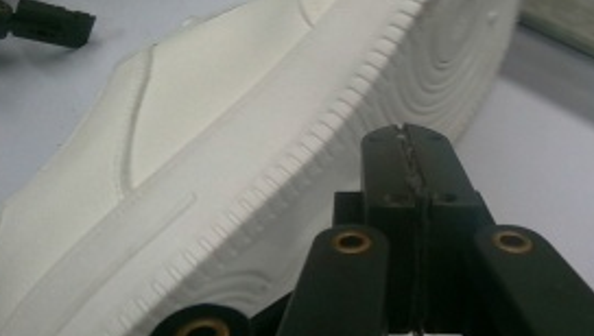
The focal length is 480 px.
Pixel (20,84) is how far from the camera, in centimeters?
30.8

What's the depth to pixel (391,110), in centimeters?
16.8

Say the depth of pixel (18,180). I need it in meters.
0.272

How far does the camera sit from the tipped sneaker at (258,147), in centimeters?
14.9

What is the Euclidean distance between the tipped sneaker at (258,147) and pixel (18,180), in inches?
7.2

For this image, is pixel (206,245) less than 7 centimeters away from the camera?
No

